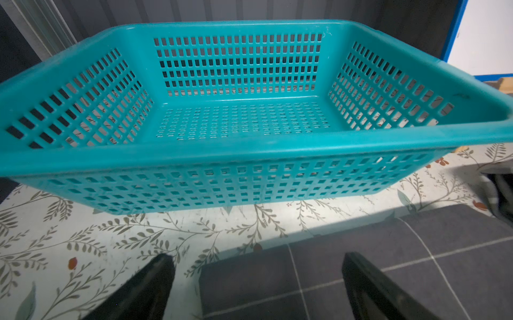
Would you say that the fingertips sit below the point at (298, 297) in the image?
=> no
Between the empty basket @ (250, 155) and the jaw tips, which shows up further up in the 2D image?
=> the empty basket @ (250, 155)
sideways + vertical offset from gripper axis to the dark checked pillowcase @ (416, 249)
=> right by 0.121 m and down by 0.030 m
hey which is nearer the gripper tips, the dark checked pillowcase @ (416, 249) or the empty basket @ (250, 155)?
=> the empty basket
